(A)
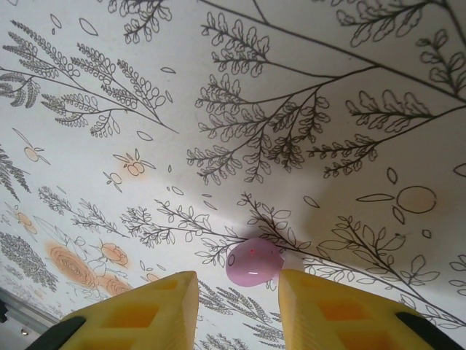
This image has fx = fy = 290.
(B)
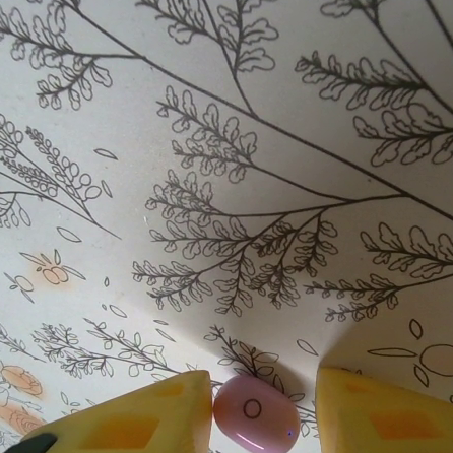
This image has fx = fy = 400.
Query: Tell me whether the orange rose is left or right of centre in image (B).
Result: left
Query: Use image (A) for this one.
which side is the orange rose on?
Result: left
